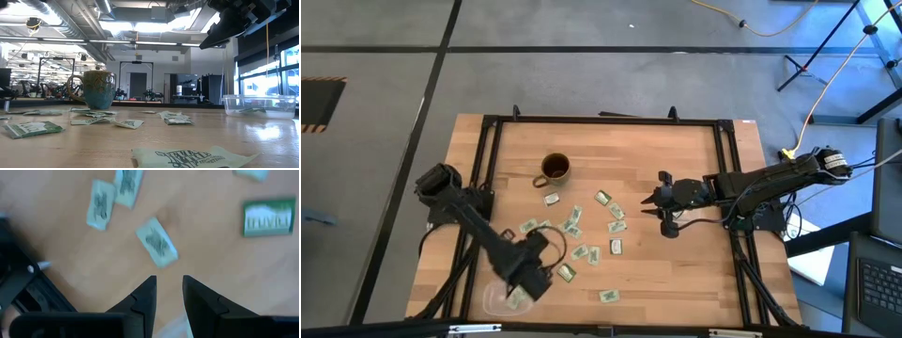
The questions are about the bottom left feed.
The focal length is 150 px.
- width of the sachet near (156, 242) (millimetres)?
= 35
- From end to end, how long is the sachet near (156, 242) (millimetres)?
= 64
